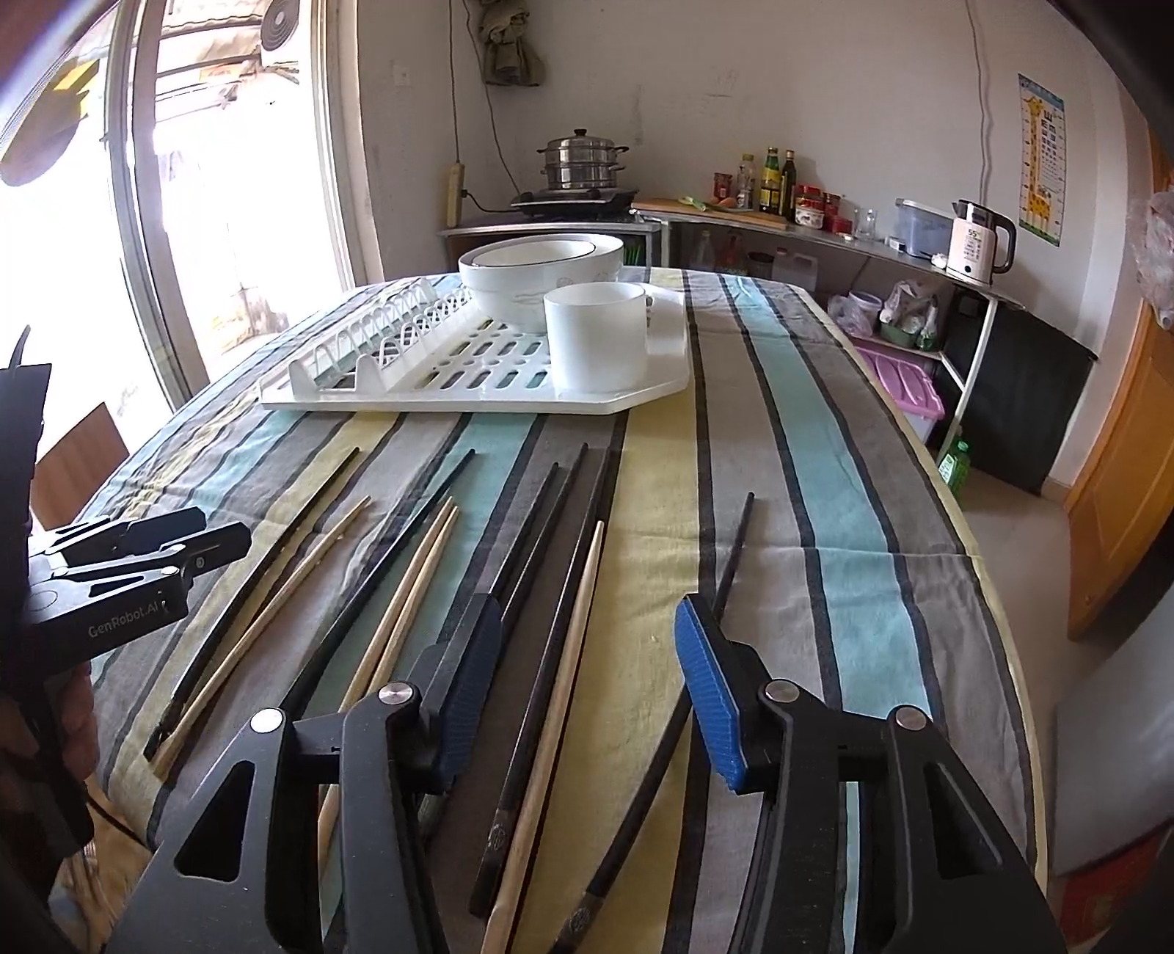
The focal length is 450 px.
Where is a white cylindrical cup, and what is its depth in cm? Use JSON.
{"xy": [596, 323], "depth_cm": 26.2}
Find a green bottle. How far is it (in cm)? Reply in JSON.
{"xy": [955, 465], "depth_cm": 105.9}
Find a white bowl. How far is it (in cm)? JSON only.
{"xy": [507, 276], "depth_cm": 33.3}
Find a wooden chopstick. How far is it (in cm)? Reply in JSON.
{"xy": [303, 568], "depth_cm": 19.6}
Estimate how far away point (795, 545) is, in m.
0.203
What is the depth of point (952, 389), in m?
1.097
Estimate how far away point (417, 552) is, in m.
0.205
